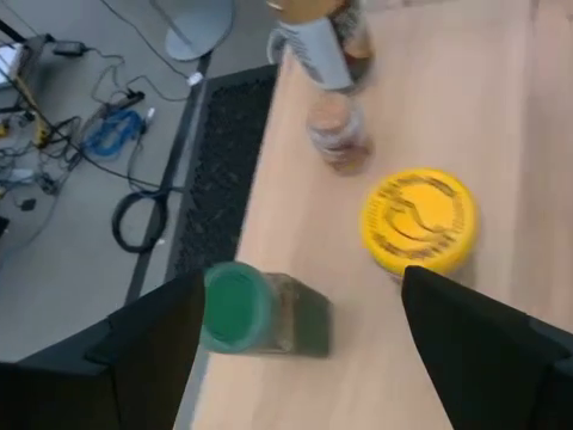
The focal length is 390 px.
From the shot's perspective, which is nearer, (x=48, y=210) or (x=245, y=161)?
(x=245, y=161)

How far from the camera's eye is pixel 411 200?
0.167 m

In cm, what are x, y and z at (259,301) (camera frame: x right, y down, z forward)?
(-1.3, 4.1, 18.1)

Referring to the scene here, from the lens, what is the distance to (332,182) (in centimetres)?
31.1

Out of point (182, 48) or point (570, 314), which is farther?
point (182, 48)

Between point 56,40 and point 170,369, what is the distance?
306.8 centimetres

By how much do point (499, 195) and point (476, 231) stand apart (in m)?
0.122

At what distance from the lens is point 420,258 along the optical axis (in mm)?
158

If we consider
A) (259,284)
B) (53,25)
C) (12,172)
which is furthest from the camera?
(53,25)

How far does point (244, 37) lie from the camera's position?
182.9 centimetres

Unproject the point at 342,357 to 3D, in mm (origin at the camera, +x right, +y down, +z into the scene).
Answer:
(37, 96, 261)

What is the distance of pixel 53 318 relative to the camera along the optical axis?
1669 millimetres

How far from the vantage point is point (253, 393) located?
0.903ft

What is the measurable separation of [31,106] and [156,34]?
3.002 ft

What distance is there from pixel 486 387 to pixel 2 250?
97.64 inches

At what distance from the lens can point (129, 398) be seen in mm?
61

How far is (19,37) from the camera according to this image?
2451mm
